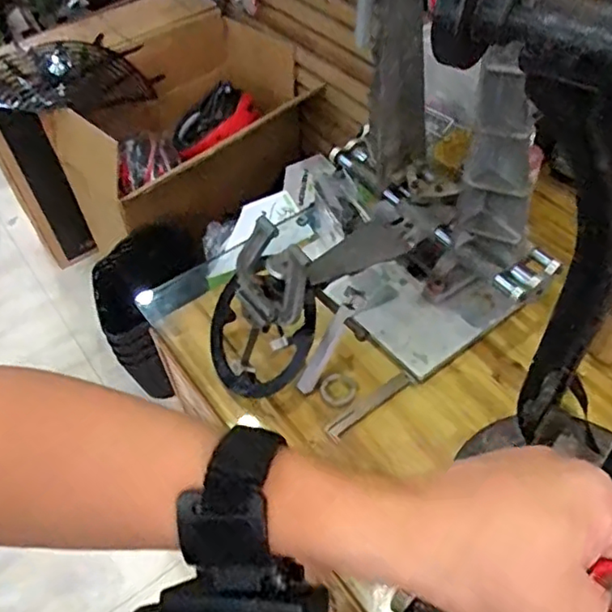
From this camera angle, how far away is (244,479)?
0.236 m

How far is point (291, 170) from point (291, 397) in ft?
4.032

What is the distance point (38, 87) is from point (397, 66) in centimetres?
133.6

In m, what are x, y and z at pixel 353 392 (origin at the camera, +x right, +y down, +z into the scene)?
(0.061, 0.110, 0.778)

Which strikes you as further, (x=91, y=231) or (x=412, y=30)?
(x=91, y=231)

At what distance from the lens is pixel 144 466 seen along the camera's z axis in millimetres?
271

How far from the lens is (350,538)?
0.232m

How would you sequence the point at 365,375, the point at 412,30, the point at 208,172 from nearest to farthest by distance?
the point at 412,30, the point at 365,375, the point at 208,172

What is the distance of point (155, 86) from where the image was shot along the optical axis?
77.20 inches

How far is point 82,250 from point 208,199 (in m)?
0.648

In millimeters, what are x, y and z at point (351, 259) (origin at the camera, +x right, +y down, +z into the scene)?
(60, -61, 793)

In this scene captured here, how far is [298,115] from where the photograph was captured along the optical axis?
1.789m

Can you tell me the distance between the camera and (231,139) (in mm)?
1711

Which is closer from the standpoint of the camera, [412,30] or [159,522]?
[159,522]

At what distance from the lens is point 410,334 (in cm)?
81.7

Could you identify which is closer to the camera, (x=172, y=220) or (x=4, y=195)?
(x=172, y=220)

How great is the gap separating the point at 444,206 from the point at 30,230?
6.560ft

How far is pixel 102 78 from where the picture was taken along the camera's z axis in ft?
6.037

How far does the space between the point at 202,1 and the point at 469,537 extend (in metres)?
2.173

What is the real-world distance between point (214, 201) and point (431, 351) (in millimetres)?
1128

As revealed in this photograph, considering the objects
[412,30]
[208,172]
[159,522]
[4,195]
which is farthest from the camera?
[4,195]

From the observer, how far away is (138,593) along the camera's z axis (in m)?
1.384

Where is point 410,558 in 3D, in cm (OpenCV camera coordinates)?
(3.9, 9.5, 22.8)
